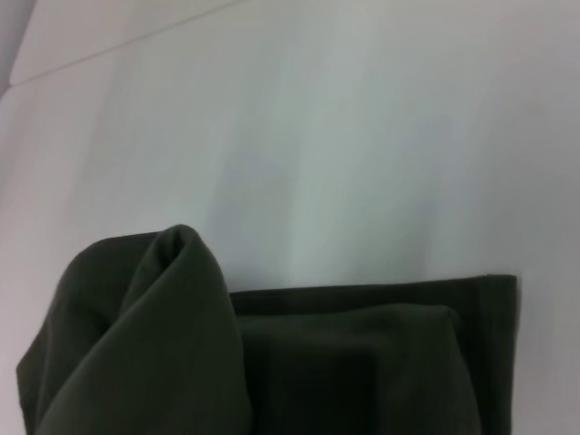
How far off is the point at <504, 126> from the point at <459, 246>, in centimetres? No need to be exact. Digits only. 7
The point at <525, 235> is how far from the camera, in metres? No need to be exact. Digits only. 0.27
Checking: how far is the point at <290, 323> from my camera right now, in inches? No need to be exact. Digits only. 13
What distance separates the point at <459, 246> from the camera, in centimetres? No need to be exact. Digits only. 29
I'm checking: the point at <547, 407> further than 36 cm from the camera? No.
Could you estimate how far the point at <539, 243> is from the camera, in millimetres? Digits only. 268
